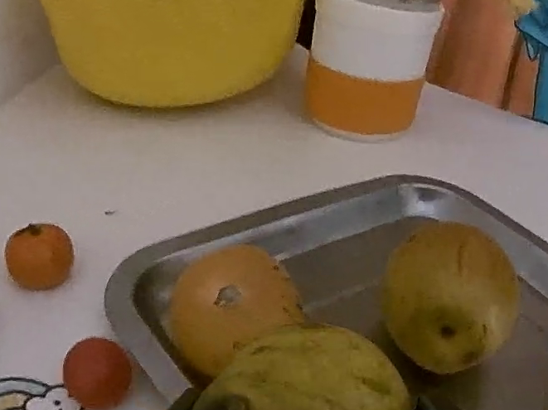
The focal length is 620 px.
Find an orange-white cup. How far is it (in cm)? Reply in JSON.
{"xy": [374, 31], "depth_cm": 35.0}
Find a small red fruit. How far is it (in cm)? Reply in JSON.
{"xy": [98, 368], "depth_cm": 19.0}
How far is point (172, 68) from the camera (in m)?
0.346
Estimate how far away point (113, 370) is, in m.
0.192
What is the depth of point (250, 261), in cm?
20.9
